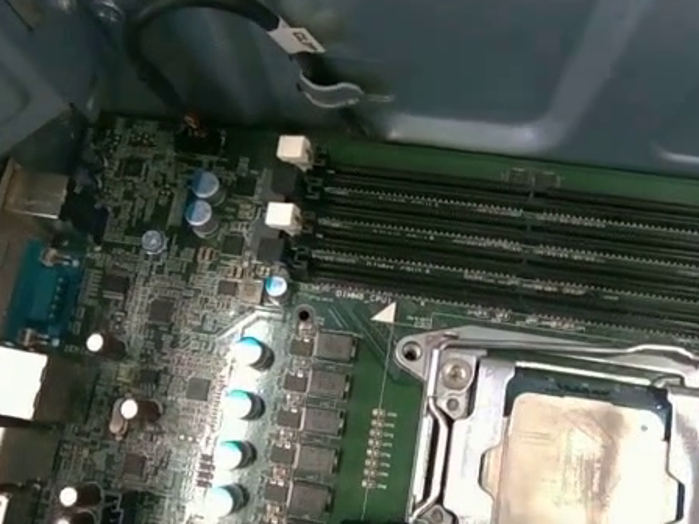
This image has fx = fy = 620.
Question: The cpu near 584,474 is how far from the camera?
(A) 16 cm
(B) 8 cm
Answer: A

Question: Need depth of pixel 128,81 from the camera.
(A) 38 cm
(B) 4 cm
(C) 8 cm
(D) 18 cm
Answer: D

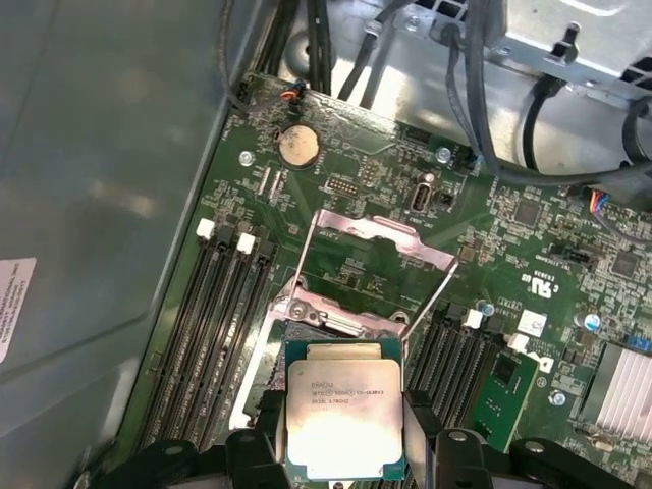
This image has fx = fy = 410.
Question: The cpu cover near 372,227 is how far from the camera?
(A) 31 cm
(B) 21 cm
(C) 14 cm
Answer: B

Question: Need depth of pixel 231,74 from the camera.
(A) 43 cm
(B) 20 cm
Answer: B

